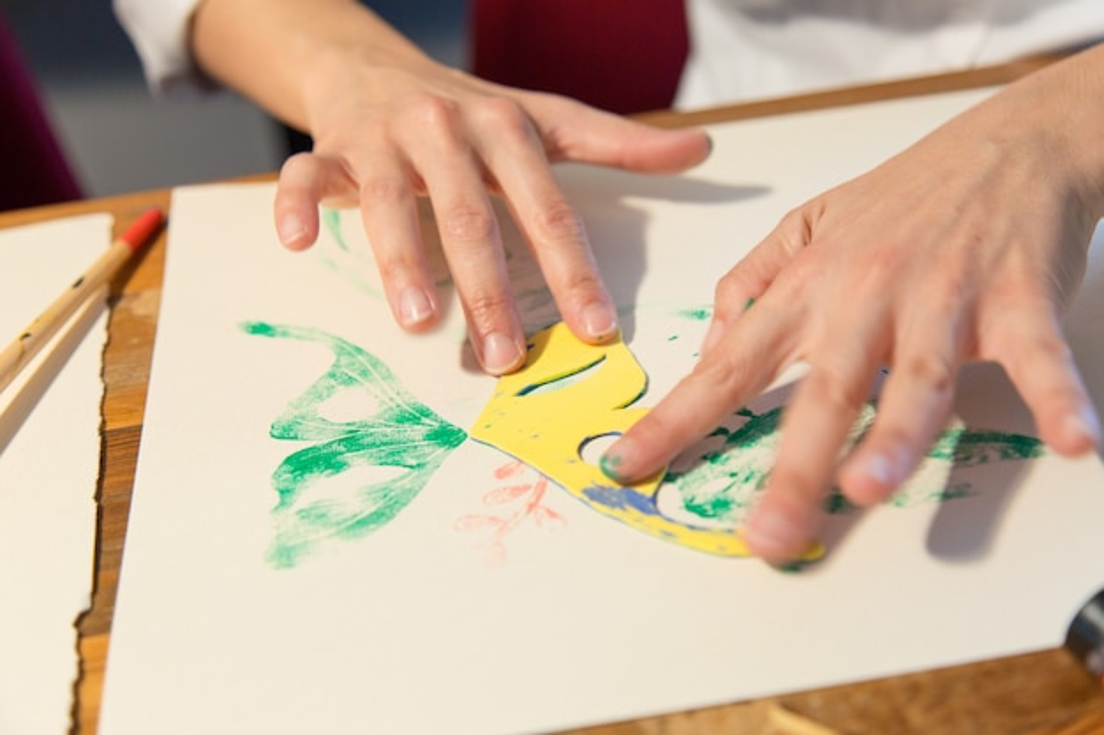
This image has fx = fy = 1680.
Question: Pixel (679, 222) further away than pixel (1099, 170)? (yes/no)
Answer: yes

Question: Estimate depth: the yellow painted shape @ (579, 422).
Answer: 50.9 centimetres

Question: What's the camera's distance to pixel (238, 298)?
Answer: 58.0 centimetres

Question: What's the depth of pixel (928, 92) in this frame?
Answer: 66.4 centimetres

